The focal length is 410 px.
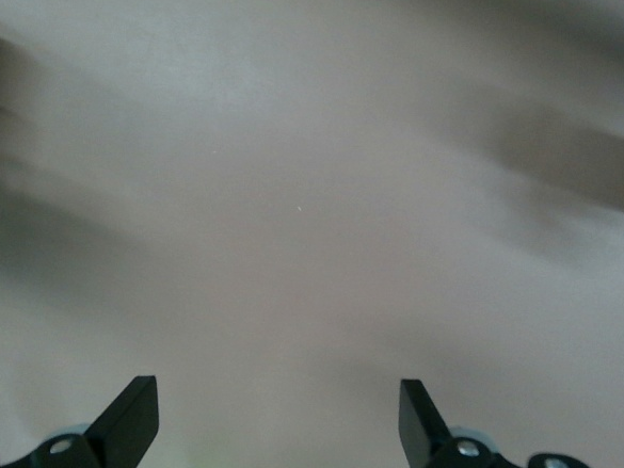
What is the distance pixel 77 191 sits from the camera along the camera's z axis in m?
0.627

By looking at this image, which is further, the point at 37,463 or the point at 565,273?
the point at 565,273

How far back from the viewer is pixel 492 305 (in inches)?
24.68

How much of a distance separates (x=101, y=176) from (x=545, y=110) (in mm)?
657

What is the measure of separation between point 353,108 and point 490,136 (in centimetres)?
20.0

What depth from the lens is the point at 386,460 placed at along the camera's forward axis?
0.670 meters

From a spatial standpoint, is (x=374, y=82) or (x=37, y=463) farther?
(x=374, y=82)

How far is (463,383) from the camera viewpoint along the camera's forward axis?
646mm

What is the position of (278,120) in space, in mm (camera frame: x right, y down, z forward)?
(-48, -164, 601)

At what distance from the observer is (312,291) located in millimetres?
635

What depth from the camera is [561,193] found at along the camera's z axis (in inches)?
23.60

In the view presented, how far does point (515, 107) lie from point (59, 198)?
691 mm

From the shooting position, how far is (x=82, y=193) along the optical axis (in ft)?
2.057

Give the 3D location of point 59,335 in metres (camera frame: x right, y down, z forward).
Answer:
(-0.412, 0.165, 0.662)

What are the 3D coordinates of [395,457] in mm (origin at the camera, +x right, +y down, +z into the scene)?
(136, 368, 669)

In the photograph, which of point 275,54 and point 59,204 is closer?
point 275,54

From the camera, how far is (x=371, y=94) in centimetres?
59.0

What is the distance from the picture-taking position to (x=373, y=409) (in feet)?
2.161

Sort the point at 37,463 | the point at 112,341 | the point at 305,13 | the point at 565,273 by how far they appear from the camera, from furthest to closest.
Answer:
the point at 112,341
the point at 565,273
the point at 305,13
the point at 37,463

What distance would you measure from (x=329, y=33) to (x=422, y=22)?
131 millimetres

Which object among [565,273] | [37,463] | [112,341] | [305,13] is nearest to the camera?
[37,463]

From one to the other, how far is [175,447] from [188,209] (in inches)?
15.85

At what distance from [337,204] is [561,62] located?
368 mm
